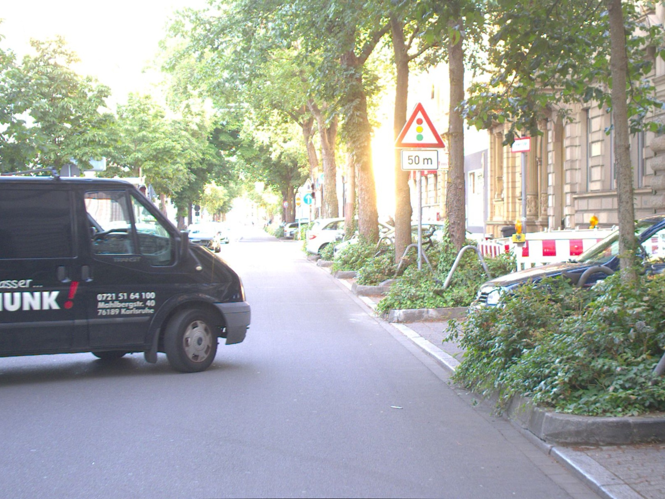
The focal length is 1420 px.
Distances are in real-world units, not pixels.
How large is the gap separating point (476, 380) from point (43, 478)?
5301 millimetres

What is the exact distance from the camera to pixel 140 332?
1378 centimetres

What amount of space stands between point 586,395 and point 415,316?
1049 centimetres

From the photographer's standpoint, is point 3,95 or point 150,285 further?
point 3,95

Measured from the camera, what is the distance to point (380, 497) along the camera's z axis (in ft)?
27.0

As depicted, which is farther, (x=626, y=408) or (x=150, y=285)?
(x=150, y=285)

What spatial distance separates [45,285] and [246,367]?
2.78 m

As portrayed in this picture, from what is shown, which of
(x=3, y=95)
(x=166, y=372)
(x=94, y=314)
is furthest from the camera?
(x=3, y=95)

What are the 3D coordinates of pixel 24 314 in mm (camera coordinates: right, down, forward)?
(-2830, 589, 13044)

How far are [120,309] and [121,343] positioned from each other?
12.7 inches

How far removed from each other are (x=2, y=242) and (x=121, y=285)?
49.2 inches

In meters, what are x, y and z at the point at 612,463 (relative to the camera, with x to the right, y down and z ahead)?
(1.78, 1.36, 9.11)

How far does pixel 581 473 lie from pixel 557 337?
3.40 meters

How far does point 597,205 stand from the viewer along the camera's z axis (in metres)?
36.4

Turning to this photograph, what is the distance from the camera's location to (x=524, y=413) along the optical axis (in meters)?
10.9

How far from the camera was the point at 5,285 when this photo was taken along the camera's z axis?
12909 mm

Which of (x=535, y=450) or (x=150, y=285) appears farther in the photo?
(x=150, y=285)

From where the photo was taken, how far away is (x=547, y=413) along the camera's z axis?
10.1m

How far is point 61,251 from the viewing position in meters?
13.3

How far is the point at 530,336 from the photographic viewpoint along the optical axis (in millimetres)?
11782

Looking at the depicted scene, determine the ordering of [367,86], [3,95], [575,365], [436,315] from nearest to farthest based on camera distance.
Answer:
[575,365], [436,315], [3,95], [367,86]

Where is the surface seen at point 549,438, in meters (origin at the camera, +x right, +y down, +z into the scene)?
(1.49, 1.30, 9.84)

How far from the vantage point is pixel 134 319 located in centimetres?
1369
